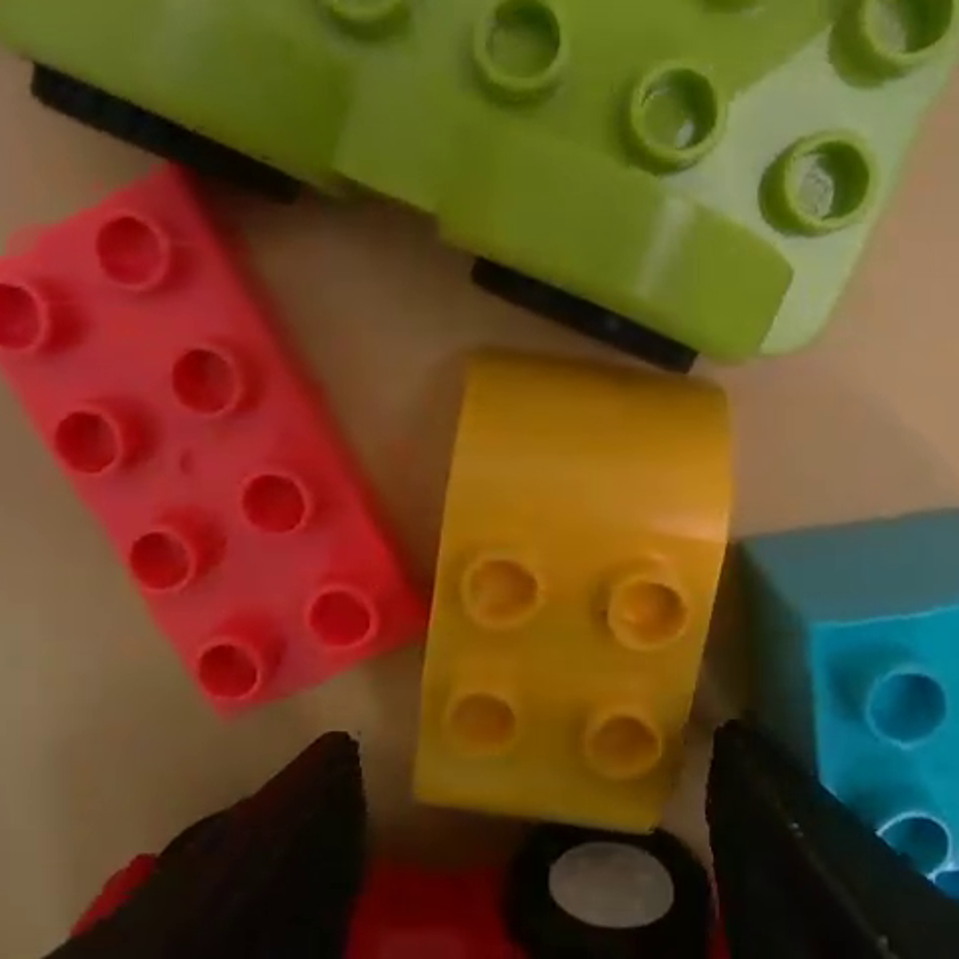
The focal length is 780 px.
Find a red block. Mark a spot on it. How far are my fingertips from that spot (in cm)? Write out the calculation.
Where the fingertips would meet: at (538, 770), depth: about 9.5 cm
Red block: at (200, 442), depth: about 9.5 cm
Forward = object depth - fingertip depth = 9.5 - 9.5 = 0.0 cm
Right of the fingertips: about -4.1 cm
Down from the fingertips: about -4.0 cm
Distance = sqrt(forward^2 + right^2 + down^2) = sqrt(0.0^2 + (-4.1)^2 + (-4.0)^2) = 5.7 cm
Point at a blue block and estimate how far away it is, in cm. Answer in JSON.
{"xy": [898, 622], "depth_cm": 8.5}
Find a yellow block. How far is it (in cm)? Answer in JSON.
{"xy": [578, 482], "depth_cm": 8.6}
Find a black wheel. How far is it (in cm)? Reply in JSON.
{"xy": [608, 884], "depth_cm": 10.0}
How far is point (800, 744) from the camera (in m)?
0.093
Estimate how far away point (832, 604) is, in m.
0.089
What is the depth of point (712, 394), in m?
0.093
